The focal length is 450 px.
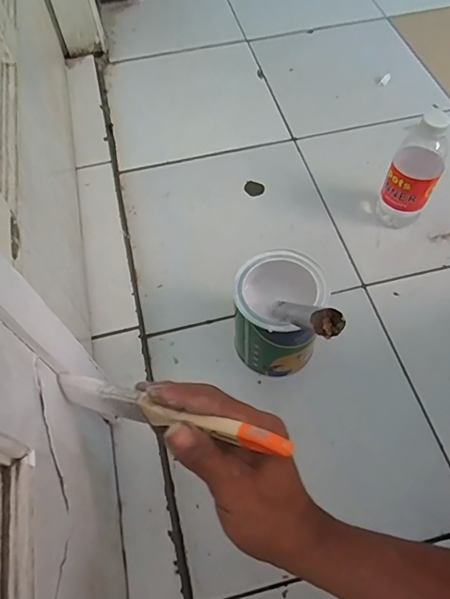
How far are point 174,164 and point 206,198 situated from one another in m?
0.09

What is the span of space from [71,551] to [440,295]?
516mm

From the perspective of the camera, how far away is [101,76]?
88.0 centimetres

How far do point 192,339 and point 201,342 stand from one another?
0.01 meters

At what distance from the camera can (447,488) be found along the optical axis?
1.589 ft

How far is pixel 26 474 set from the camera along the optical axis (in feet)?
0.89

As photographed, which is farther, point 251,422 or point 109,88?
point 109,88

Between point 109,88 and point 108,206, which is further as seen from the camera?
point 109,88

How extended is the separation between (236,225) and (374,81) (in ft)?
1.42

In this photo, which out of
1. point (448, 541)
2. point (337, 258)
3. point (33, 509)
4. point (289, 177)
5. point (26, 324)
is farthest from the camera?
point (289, 177)

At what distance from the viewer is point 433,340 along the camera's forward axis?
567 mm

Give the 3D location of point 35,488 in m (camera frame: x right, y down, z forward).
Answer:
(-0.115, 0.115, 0.275)

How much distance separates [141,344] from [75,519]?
0.817ft

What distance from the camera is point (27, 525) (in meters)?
0.26

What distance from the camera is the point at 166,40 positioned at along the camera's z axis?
0.98 metres

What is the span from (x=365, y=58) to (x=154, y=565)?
0.91 metres

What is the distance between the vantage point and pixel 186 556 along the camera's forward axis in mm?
460

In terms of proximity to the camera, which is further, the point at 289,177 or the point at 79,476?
the point at 289,177

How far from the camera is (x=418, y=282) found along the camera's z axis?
609 millimetres

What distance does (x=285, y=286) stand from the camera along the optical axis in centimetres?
52.5

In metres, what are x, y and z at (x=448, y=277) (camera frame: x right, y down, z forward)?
(0.303, -0.030, 0.613)

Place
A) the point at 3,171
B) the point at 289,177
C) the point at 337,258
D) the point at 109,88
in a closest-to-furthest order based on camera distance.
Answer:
the point at 3,171 → the point at 337,258 → the point at 289,177 → the point at 109,88

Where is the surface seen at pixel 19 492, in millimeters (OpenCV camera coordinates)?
(-120, 113, 265)
